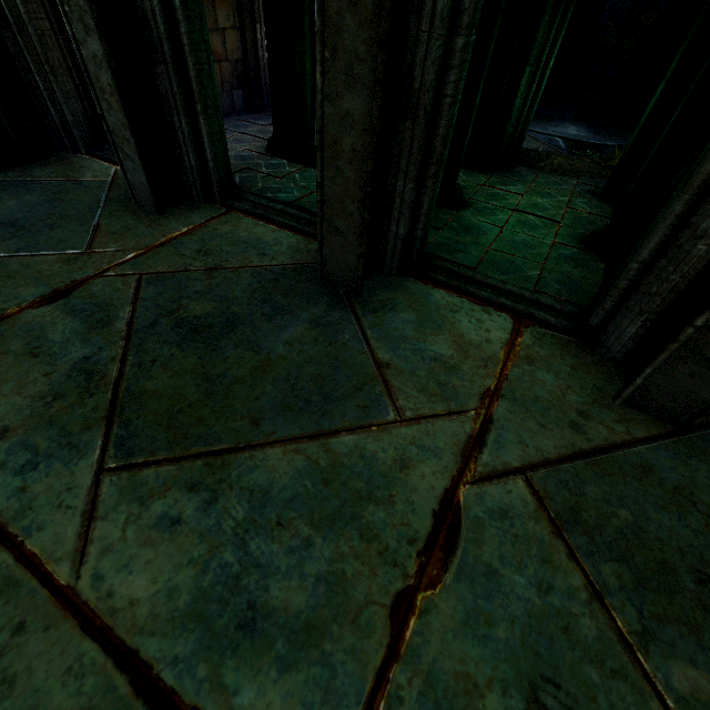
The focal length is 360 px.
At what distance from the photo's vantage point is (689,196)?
2.71m

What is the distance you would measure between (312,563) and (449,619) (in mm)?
837

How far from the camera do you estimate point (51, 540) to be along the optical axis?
2.12 m

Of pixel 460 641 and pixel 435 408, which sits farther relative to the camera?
pixel 435 408

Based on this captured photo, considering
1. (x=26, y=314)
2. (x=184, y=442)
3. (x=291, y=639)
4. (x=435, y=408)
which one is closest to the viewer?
(x=291, y=639)

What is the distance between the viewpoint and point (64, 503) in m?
2.27

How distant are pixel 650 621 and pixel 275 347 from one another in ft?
10.5

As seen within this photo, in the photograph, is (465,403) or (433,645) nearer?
(433,645)

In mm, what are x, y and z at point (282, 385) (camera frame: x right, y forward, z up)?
(-624, 3051, -262)

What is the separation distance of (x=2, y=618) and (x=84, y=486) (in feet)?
2.33

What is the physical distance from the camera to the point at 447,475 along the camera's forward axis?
2588 mm

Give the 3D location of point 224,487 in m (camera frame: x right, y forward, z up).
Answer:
(-0.89, 2.41, -0.90)

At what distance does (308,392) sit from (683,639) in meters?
2.79

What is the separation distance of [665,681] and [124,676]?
2.77m

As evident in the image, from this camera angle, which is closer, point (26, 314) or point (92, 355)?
point (92, 355)

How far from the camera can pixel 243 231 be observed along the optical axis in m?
4.83

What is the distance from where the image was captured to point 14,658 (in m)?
1.76

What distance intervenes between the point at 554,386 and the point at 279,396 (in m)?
2.49

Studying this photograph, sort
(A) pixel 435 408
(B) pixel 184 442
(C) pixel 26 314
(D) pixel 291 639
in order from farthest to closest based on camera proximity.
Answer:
(C) pixel 26 314 → (A) pixel 435 408 → (B) pixel 184 442 → (D) pixel 291 639

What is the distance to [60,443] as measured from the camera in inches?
100

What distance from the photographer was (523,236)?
5.70 meters

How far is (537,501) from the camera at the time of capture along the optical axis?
250 cm

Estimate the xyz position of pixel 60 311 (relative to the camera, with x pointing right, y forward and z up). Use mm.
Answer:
(-2899, 3494, 431)
